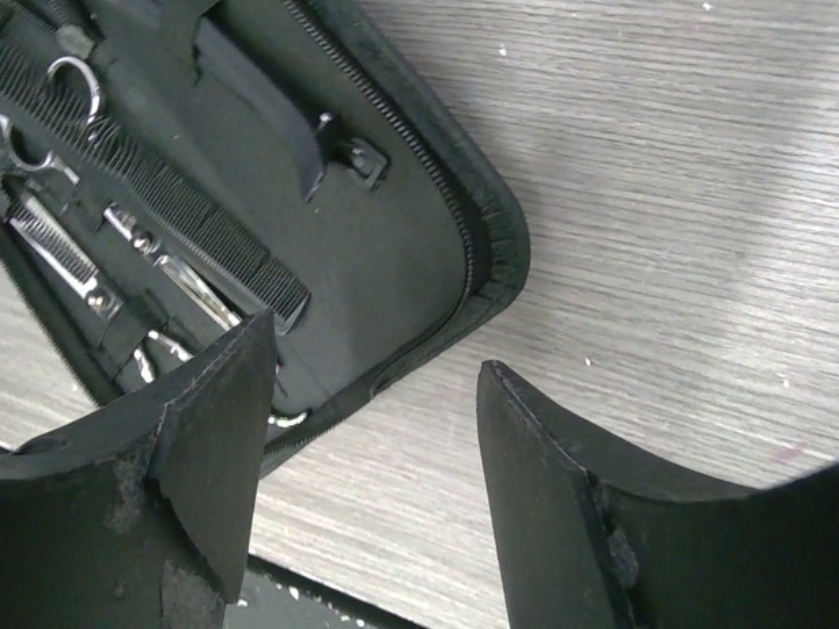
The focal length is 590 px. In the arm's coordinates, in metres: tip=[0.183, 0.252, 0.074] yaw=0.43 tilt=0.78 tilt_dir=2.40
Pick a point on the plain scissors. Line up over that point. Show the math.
Plain scissors: at (52, 163)
Going straight down, the gripper lands at: (418, 336)
Offset right in the image ~ -0.158 m
Offset up in the image ~ 0.057 m
Image right, in the arm's axes = (cos(yaw), sin(yaw)) = (cos(0.43), sin(0.43)) = (0.909, 0.417)
Image up, in the arm's axes = (-sin(yaw), cos(yaw)) = (-0.417, 0.909)
Move = offset right * image right + offset up * image up = -0.158 * (0.909, 0.417) + 0.057 * (-0.417, 0.909) = (-0.167, -0.014) m
Goal = tip + move = (0.183, 0.252) + (-0.167, -0.014) = (0.016, 0.238) m
Distance to move = sqrt((-0.167)**2 + (-0.014)**2) = 0.168 m
Lined up before moving (within 0.02 m)? 0.168 >= 0.02, so no
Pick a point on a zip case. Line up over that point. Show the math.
Zip case: at (215, 167)
Going straight down, the gripper lands at: (418, 336)
Offset right in the image ~ -0.079 m
Offset up in the image ~ 0.054 m
Image right, in the arm's axes = (cos(yaw), sin(yaw)) = (cos(0.43), sin(0.43)) = (0.909, 0.417)
Image up, in the arm's axes = (-sin(yaw), cos(yaw)) = (-0.417, 0.909)
Move = offset right * image right + offset up * image up = -0.079 * (0.909, 0.417) + 0.054 * (-0.417, 0.909) = (-0.094, 0.016) m
Goal = tip + move = (0.183, 0.252) + (-0.094, 0.016) = (0.089, 0.268) m
Distance to move = sqrt((-0.094)**2 + 0.016**2) = 0.095 m
Lined up before moving (within 0.02 m)? 0.095 >= 0.02, so no
